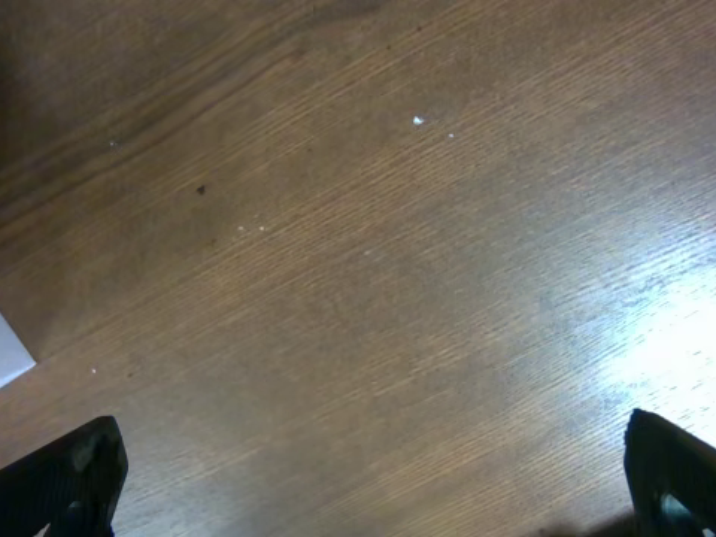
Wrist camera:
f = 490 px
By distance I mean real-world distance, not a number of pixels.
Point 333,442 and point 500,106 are 0.206 m apart.
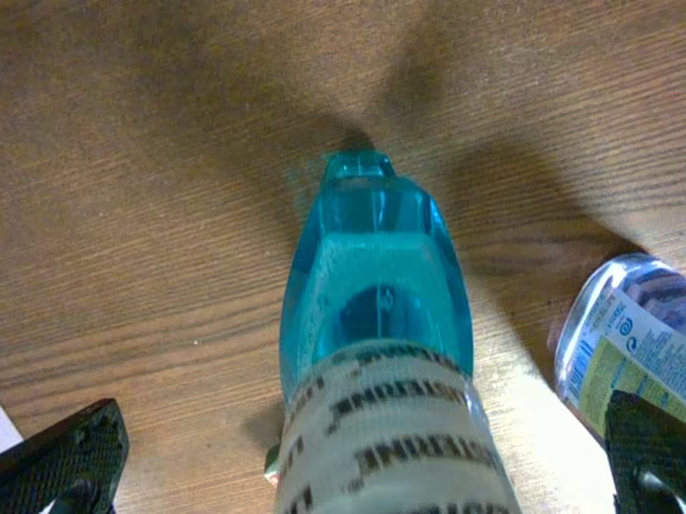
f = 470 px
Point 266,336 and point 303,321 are 0.154 m apart.
